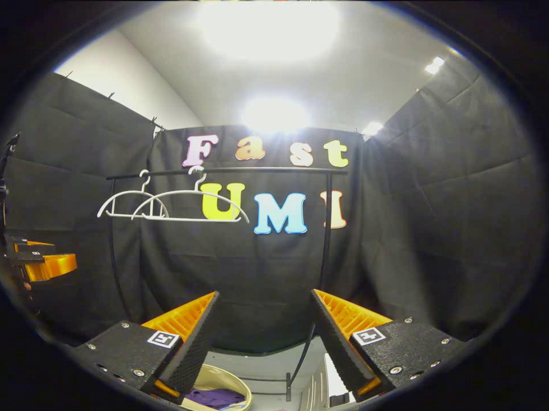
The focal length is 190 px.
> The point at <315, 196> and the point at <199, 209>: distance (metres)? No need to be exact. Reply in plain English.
The direct distance between the point at <315, 196> and the point at <199, 209> works out to 0.80 metres.
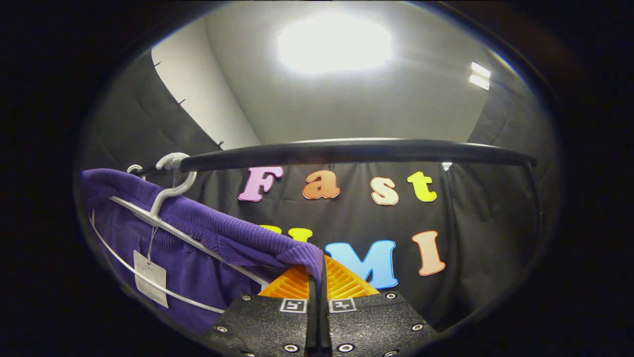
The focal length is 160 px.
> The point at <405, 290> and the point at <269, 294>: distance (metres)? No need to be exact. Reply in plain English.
The direct distance between the point at <405, 290> and the point at <269, 294> works out to 0.72 metres.
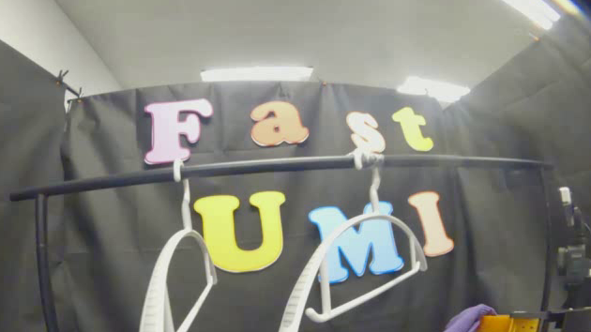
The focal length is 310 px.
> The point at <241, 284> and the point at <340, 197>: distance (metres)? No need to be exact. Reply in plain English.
The direct distance between the point at <241, 284> and the point at <340, 197> works out to 0.47 metres.
